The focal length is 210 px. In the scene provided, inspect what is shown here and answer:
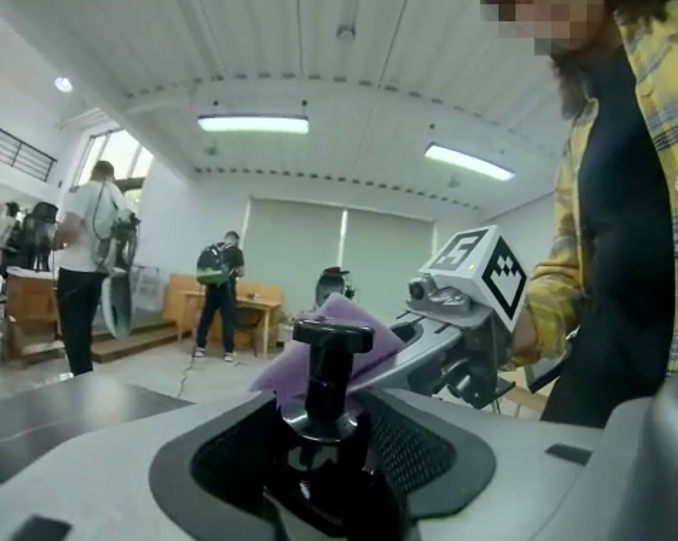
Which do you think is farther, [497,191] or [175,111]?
[497,191]

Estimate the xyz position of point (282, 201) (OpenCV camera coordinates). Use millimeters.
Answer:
(-1015, -1284, 3802)

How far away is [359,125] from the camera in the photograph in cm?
239.3

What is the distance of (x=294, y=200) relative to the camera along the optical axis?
3738mm

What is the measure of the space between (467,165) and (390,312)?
2643mm

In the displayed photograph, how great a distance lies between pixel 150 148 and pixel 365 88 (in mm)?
2983

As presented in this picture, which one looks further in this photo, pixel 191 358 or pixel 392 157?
pixel 392 157

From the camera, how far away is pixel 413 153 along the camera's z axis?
276.5 cm

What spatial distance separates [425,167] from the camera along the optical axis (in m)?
3.045

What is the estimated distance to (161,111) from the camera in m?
1.911

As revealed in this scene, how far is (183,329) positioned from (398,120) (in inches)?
152.72

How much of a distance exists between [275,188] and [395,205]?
2.222 metres

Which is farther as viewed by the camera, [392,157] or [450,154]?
[392,157]

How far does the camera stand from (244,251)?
359.6 centimetres

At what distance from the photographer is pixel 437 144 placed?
81.77 inches

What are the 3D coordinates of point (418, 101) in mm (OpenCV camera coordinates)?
(836, -1737, 1881)

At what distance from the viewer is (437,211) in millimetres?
4052

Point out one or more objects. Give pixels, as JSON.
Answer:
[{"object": "black soap dispenser", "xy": [325, 396]}]
